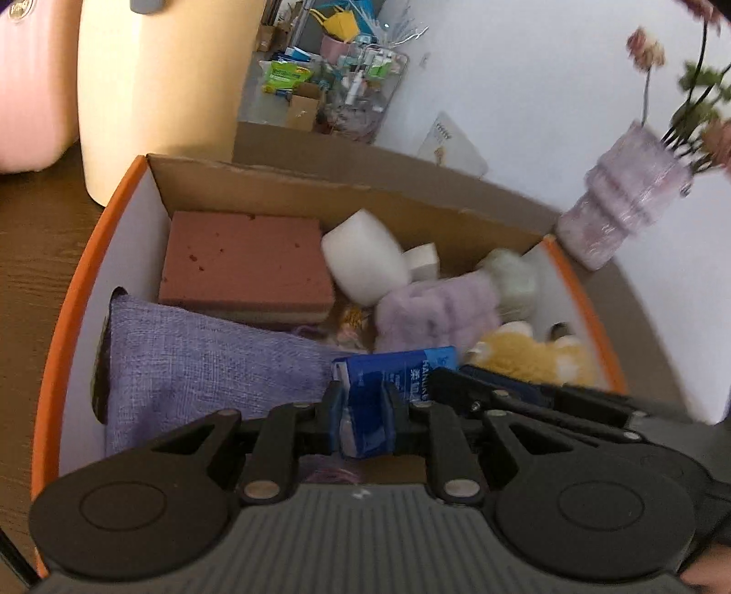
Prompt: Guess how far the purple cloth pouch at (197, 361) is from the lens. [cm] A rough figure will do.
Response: 14 cm.

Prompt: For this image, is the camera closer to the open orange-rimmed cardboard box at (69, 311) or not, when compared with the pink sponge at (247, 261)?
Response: Yes.

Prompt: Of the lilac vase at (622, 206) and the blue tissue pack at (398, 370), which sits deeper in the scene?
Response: The lilac vase.

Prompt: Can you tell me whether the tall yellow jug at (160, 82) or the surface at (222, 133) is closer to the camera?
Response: The tall yellow jug at (160, 82).

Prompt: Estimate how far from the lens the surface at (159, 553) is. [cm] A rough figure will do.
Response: 3 cm.

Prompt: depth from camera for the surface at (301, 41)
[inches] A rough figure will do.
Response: 82 in.

